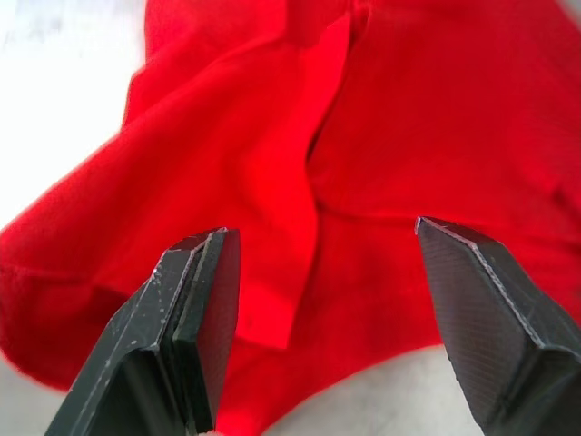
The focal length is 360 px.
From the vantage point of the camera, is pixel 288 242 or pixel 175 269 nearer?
pixel 175 269

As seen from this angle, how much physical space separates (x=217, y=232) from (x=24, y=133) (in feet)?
0.483

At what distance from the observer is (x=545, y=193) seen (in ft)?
0.456

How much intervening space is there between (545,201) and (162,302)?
5.74 inches

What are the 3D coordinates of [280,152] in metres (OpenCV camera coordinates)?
(-0.004, -0.027, 0.147)

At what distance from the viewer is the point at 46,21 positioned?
21.2cm

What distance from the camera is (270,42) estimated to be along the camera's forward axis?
161mm

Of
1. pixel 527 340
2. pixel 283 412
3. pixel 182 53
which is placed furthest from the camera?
pixel 182 53

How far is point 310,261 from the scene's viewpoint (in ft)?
0.430

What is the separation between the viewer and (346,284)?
13.1cm

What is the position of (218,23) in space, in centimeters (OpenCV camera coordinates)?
(-3.5, -9.2, 16.8)

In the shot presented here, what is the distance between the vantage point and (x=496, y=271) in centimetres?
6.8

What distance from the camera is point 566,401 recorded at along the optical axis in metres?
0.055

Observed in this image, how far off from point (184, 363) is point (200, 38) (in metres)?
0.154

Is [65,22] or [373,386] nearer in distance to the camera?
[373,386]

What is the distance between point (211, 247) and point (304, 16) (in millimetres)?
141

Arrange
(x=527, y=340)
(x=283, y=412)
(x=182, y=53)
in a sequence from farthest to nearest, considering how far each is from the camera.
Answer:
(x=182, y=53) → (x=283, y=412) → (x=527, y=340)

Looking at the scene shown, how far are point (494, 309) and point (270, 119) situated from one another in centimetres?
11.4

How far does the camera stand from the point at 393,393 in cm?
12.2

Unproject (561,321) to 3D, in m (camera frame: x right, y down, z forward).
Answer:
(0.046, 0.018, 0.060)

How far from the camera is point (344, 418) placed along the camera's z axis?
0.391 ft

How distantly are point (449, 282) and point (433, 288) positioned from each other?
1.2 cm
